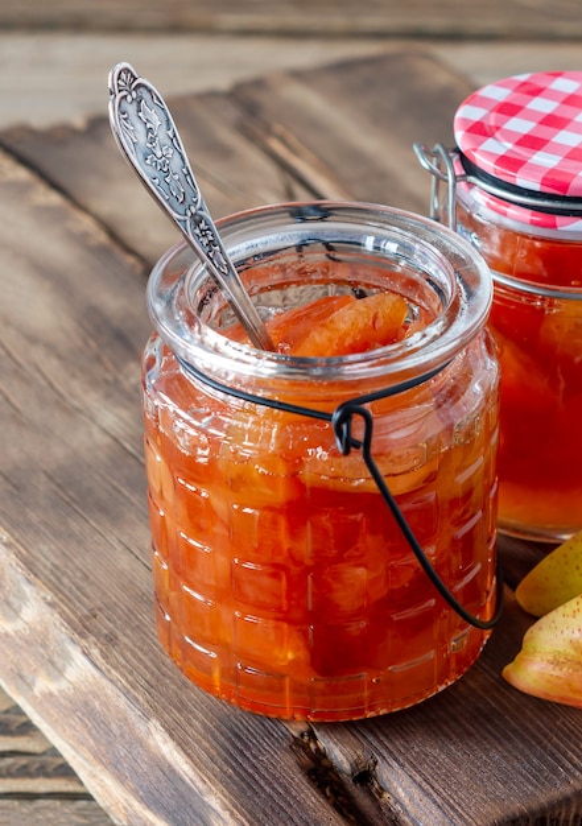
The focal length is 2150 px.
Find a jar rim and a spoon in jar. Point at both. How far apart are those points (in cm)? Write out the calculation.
Jar rim: at (323, 227), depth: about 54.7 cm
Spoon in jar: at (176, 185), depth: about 50.5 cm
Gap across the image: about 3.6 cm
Depth gap = 54.7 - 50.5 = 4.2 cm
Distance = sqrt(gap across the image^2 + depth gap^2) = sqrt(3.6^2 + 4.2^2) = 5.5 cm
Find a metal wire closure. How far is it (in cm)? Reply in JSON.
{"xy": [351, 444], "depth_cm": 48.2}
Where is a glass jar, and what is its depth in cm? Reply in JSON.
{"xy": [301, 491], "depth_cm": 49.9}
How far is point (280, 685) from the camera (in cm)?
53.2
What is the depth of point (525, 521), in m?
0.585
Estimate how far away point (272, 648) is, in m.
0.526
